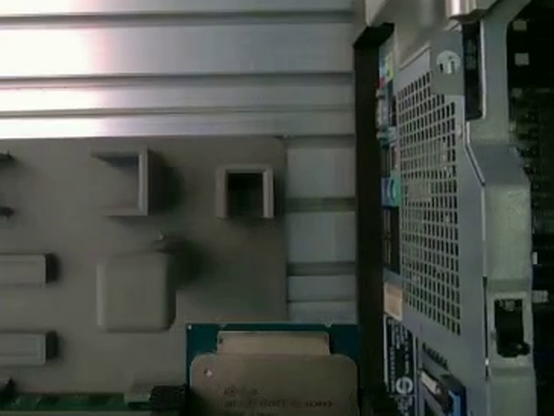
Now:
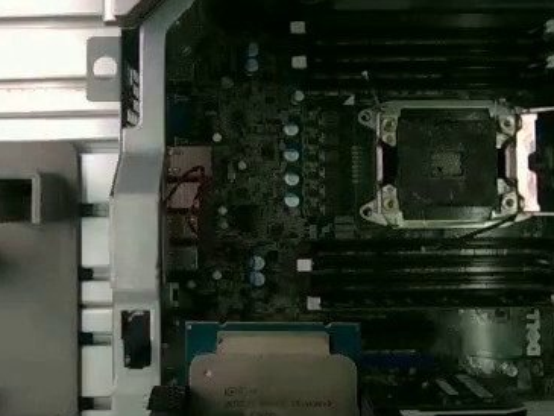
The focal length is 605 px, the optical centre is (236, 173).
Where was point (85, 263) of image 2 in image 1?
[291, 258]
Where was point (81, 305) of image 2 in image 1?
[288, 301]
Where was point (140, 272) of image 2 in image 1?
[514, 262]
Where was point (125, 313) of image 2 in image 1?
[498, 302]
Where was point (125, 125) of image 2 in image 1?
[469, 117]
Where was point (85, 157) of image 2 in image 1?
[291, 151]
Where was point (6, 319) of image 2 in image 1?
[217, 314]
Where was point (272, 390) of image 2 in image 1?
moved
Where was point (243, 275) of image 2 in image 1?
hidden
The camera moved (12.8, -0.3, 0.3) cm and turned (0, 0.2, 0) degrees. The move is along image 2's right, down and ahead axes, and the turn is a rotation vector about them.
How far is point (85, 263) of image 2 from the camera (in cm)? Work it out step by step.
In image 1: (291, 258)
Lens distortion: small
With the camera's turn undone = (291, 258) rotated by (0, -0.2, 0) degrees = (289, 258)
Disparity in x = 289 - 85 = 204 px
Pixels from centre = 289 - 236 = 53 px
Depth = (focal length * move right - pixels from centre * move ahead) / disparity = (605 * 12.8 - 53 * 0.3) / 204 = (7744 - 15.9) / 204 = 7728.1 / 204 = 37.9 cm
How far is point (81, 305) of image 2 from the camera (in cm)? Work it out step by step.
In image 1: (288, 301)
Lens distortion: small
With the camera's turn undone = (288, 301) rotated by (0, -0.2, 0) degrees = (286, 301)
Disparity in x = 286 - 81 = 205 px
Pixels from centre = 286 - 236 = 50 px
Depth = (focal length * move right - pixels from centre * move ahead) / disparity = (605 * 12.8 - 50 * 0.3) / 205 = (7744 - 15) / 205 = 7729 / 205 = 37.7 cm
